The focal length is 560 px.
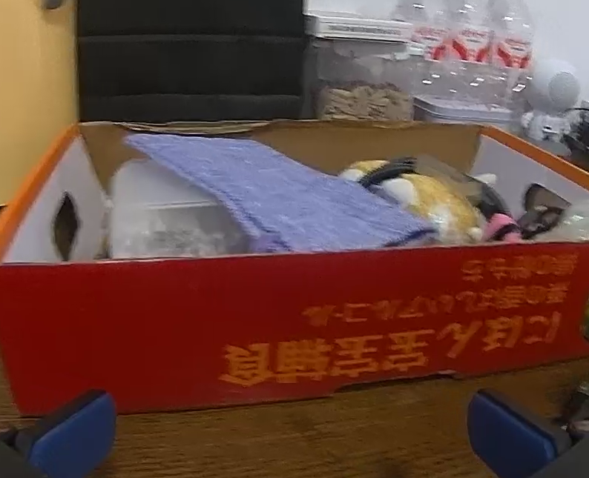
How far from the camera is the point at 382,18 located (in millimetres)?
659

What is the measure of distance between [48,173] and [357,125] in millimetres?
233

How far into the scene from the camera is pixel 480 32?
64.1cm

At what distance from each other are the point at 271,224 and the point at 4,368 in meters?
0.121

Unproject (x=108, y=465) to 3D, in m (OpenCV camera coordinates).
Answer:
(-0.068, 0.082, 0.182)

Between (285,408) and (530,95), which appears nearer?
(285,408)

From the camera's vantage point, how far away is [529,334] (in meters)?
0.236

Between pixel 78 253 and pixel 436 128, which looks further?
pixel 436 128

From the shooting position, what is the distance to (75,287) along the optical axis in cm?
17.8

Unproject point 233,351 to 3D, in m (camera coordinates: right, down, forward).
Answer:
(-0.023, 0.042, 0.203)

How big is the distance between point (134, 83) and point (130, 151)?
0.590 ft

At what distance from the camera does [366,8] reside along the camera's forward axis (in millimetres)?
652

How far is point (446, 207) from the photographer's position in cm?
28.6

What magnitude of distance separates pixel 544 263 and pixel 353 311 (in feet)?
0.282

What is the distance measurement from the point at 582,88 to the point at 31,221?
78.9cm

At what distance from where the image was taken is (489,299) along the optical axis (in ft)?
0.719

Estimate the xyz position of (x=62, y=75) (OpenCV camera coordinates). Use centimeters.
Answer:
(-19.0, -13.5, 41.5)

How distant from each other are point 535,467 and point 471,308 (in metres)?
0.124

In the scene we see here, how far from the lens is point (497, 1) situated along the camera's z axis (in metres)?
0.652

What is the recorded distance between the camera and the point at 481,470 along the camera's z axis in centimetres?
18.9

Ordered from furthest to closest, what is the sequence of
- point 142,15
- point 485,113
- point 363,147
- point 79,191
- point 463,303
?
1. point 485,113
2. point 142,15
3. point 363,147
4. point 79,191
5. point 463,303

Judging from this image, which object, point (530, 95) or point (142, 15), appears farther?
point (530, 95)

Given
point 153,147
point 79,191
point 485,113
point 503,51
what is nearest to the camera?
point 153,147
